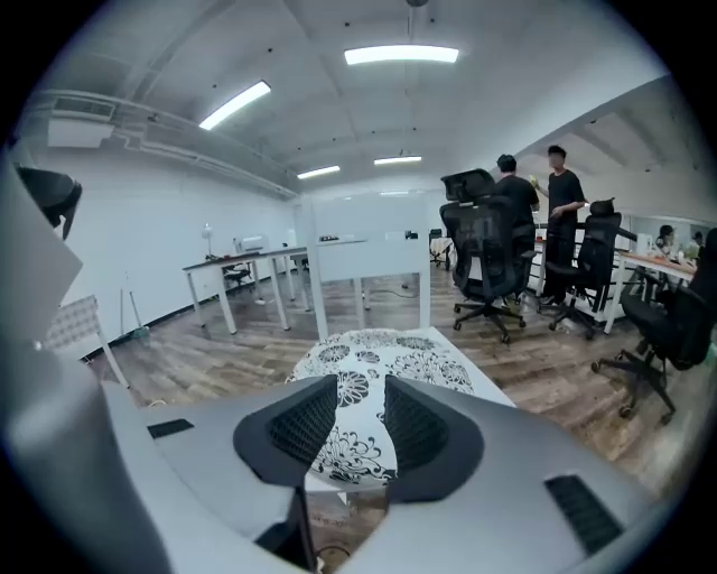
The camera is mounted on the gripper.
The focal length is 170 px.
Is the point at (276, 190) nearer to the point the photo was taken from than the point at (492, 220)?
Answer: No.
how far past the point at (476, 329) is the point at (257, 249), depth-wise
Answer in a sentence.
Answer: The point at (257, 249) sits 82 centimetres further back.
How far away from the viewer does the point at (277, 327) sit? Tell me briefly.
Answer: 163 centimetres from the camera.
